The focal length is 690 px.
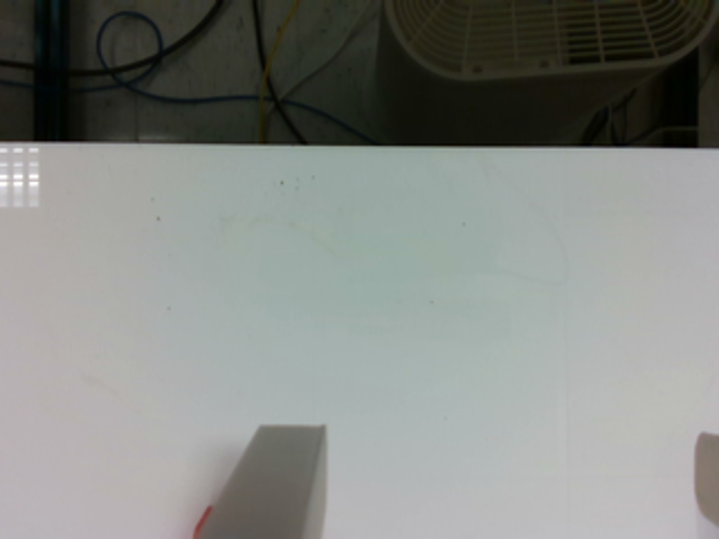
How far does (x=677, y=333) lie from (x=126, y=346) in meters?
0.25

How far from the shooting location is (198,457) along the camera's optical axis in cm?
31.1

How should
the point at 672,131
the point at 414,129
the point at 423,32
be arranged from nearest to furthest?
the point at 423,32 < the point at 414,129 < the point at 672,131

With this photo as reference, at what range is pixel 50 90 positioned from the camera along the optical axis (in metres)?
1.25

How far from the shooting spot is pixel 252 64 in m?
1.27

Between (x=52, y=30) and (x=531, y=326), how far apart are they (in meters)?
1.21

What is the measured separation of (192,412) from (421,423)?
0.339 feet

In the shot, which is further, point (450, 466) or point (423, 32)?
point (423, 32)

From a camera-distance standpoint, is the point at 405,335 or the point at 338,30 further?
the point at 338,30

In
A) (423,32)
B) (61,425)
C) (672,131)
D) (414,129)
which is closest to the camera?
(61,425)

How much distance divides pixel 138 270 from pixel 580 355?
7.99 inches

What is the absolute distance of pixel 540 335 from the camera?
31.3 cm

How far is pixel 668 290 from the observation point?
1.031 ft

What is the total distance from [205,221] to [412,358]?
0.367ft

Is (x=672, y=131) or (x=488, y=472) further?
(x=672, y=131)

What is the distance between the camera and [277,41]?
1250 mm

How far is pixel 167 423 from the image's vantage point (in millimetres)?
310

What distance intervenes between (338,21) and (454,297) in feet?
3.47

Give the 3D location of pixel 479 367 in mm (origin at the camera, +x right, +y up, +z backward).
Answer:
(54, -45, -312)

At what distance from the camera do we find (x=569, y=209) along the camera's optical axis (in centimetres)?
31.3

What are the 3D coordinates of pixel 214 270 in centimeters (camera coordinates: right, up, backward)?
(-6.6, -0.1, -31.0)

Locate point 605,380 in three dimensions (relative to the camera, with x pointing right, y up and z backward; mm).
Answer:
(111, -51, -313)

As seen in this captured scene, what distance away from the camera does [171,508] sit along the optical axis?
1.020 ft
